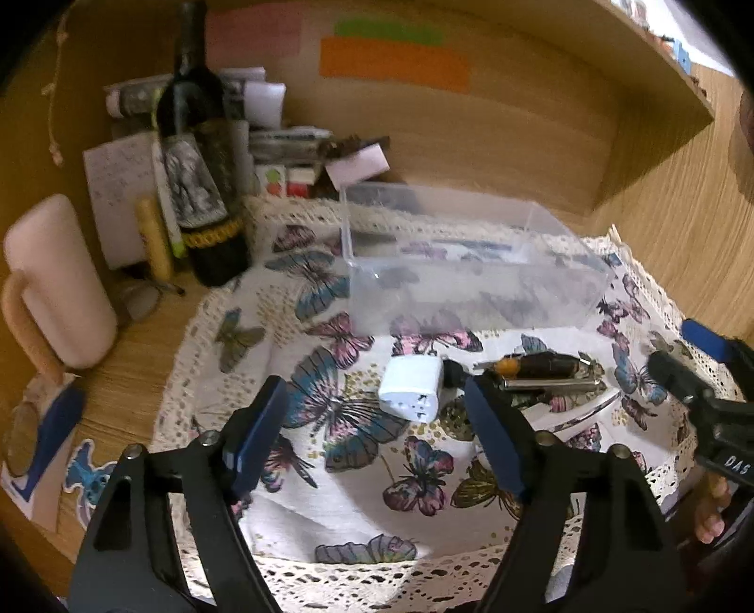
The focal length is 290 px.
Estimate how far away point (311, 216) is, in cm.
31.5
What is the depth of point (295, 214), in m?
0.31
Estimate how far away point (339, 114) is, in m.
0.33
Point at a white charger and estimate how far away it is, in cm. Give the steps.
Pixel: (412, 379)
Edge pixels: (380, 382), (439, 390)
Span in pixels = √((439 − 380)² + (390 − 382)²) = 60 px
True span ≈ 3.5 cm
Depth = focal length × true span / span in pixels = 290 × 3.5 / 60 = 16.9 cm
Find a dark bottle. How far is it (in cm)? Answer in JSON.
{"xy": [192, 124], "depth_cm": 16.5}
